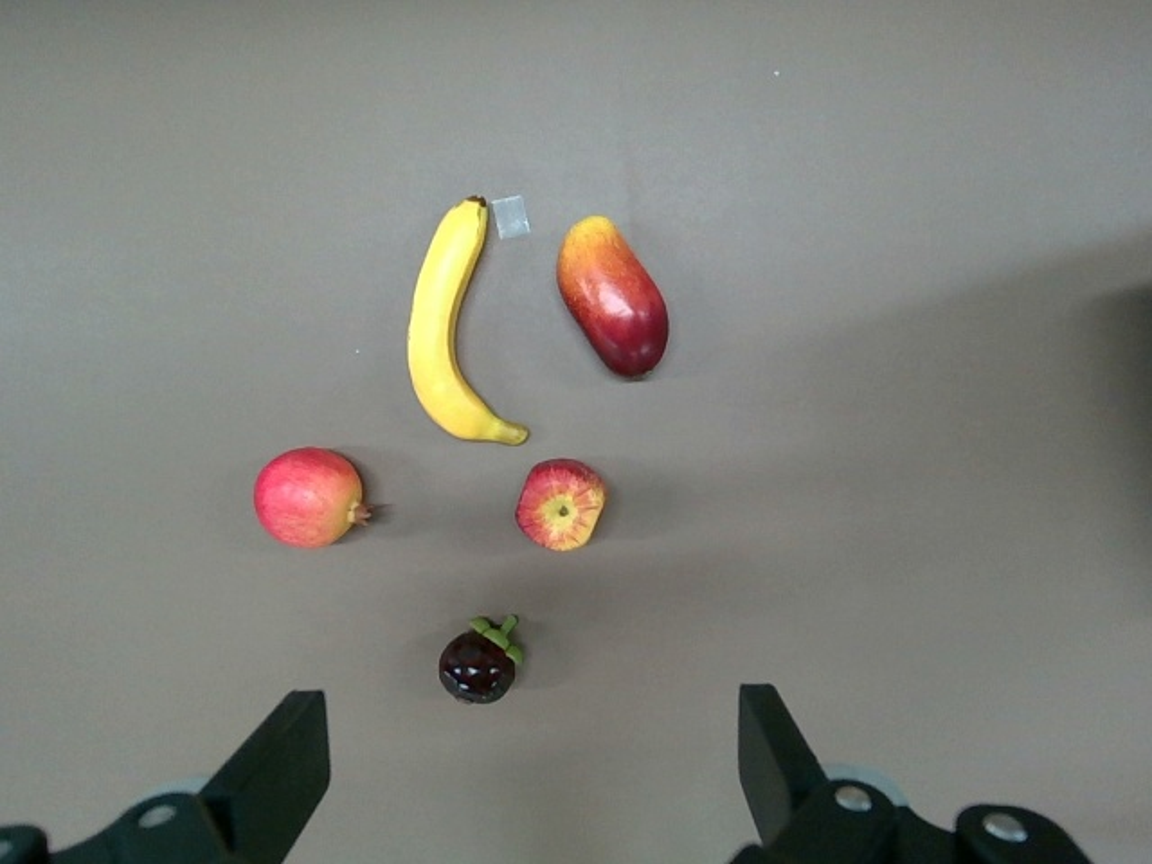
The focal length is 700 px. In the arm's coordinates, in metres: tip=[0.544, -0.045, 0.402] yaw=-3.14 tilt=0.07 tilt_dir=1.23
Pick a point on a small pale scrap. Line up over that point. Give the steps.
Small pale scrap: at (513, 218)
Spot straight below the gripper: (581, 438)
Gap right in the picture ≈ -0.049 m
Gap up in the picture ≈ 0.174 m
Picture right, in the arm's axes = (cos(yaw), sin(yaw)) = (cos(-3.14), sin(-3.14)) = (-1.000, -0.002)
Picture up, in the arm's axes = (-sin(yaw), cos(yaw)) = (0.002, -1.000)
Move = gap right * picture right + gap up * picture up = -0.049 * (-1.000, -0.002) + 0.174 * (0.002, -1.000) = (0.049, -0.174) m
Goal = tip + move = (0.544, -0.045) + (0.049, -0.174) = (0.593, -0.219) m
Distance to move = sqrt(0.049^2 + (-0.174)^2) = 0.181 m
Lined up before moving (within 0.02 m)? 0.181 >= 0.02, so no
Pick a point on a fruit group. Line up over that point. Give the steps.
Fruit group: at (477, 668)
Spot straight below the gripper: (581, 438)
Gap right in the picture ≈ -0.083 m
Gap up in the picture ≈ -0.174 m
Picture right, in the arm's axes = (cos(yaw), sin(yaw)) = (cos(-3.14), sin(-3.14)) = (-1.000, -0.002)
Picture up, in the arm's axes = (-sin(yaw), cos(yaw)) = (0.002, -1.000)
Move = gap right * picture right + gap up * picture up = -0.083 * (-1.000, -0.002) + (-0.174) * (0.002, -1.000) = (0.083, 0.174) m
Goal = tip + move = (0.544, -0.045) + (0.083, 0.174) = (0.627, 0.129) m
Distance to move = sqrt(0.083^2 + 0.174^2) = 0.193 m
Lined up before moving (within 0.02 m)? 0.193 >= 0.02, so no
